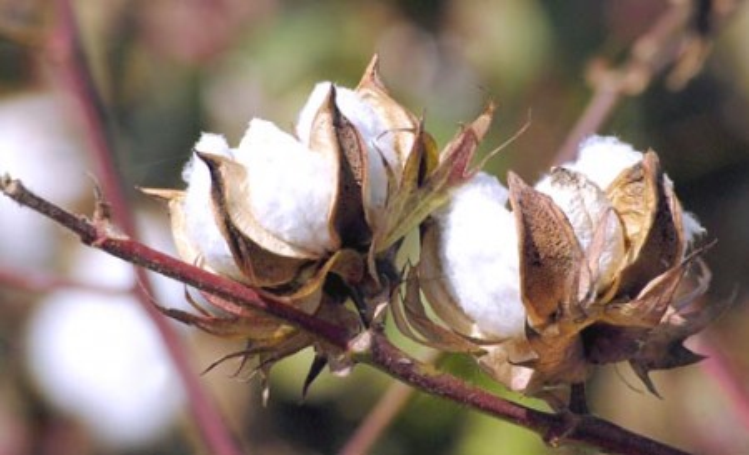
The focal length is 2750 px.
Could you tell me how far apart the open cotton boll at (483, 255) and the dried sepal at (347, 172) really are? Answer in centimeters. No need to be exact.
~3 centimeters

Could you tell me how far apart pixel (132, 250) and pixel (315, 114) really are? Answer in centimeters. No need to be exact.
~5 centimeters

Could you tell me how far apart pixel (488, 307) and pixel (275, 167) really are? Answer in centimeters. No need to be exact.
~5 centimeters

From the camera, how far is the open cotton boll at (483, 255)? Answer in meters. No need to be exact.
~0.51 meters

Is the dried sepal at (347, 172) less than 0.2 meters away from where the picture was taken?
No

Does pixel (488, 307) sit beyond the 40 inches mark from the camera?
No

